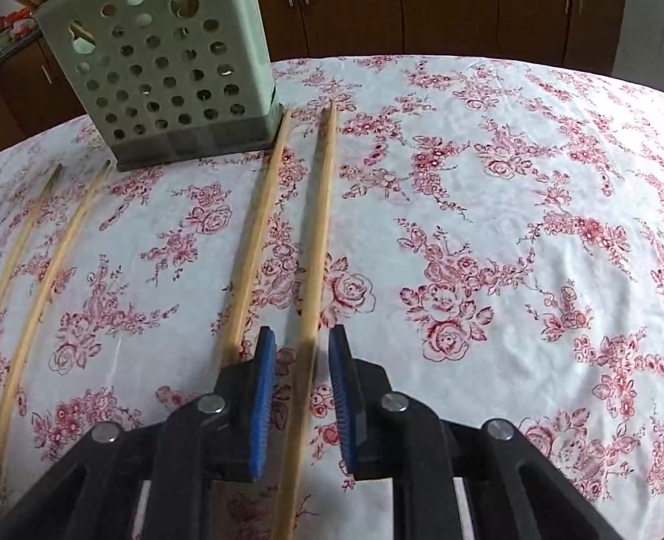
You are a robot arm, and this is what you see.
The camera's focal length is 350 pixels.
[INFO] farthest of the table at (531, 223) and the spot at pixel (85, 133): spot at pixel (85, 133)
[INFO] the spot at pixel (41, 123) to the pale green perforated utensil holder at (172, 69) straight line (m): 1.80
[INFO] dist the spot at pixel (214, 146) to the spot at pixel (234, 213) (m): 0.06
